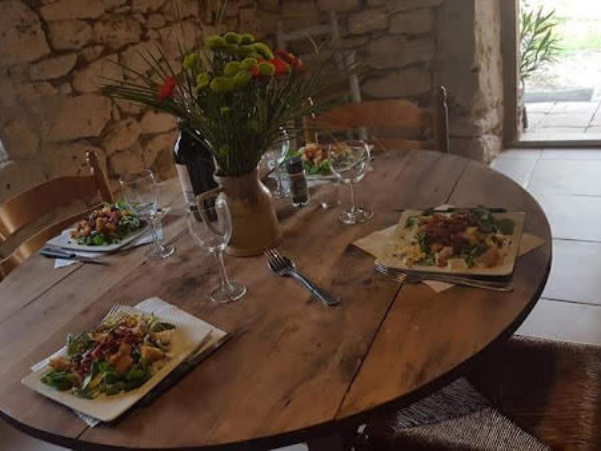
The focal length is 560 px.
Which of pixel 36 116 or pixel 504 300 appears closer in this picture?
pixel 504 300

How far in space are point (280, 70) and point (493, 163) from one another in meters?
2.58

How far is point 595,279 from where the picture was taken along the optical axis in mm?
2179

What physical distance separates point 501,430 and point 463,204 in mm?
483

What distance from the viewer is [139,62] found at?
2.43 m

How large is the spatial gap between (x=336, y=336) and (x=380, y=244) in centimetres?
31

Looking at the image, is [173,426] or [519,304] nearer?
[173,426]

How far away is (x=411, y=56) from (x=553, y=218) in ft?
3.95

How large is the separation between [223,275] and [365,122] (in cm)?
103

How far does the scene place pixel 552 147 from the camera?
136 inches

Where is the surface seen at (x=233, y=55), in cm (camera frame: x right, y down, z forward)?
(-13, -33, 108)

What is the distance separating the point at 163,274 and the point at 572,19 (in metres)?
3.57

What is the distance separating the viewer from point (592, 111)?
386cm

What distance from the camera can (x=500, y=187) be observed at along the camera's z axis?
1.32 m

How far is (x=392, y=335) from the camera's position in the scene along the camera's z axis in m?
0.87

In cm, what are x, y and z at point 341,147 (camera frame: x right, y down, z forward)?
(10, -18, 131)

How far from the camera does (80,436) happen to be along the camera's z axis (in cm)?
75

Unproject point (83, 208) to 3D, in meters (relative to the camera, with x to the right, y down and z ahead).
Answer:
(-0.87, -0.07, 2.22)

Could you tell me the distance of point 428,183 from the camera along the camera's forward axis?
1.42m

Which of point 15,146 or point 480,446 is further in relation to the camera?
point 15,146

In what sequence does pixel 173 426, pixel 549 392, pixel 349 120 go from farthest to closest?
1. pixel 349 120
2. pixel 549 392
3. pixel 173 426

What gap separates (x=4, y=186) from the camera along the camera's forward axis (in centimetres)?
193

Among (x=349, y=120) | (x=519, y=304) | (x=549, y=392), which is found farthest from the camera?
(x=349, y=120)
